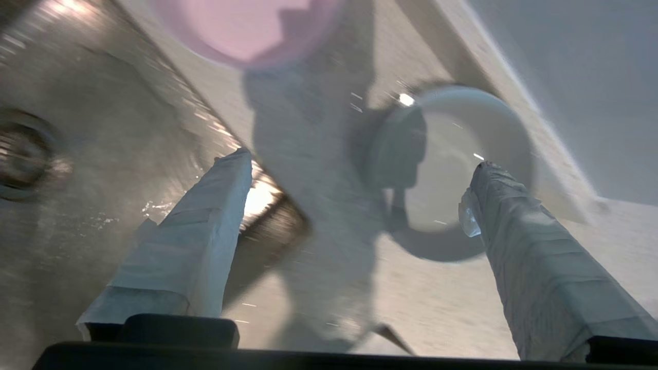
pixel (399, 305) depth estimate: 10.9 in.
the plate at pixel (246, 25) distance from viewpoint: 9.7 in.
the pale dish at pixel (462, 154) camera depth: 10.6 in.
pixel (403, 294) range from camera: 10.9 in.
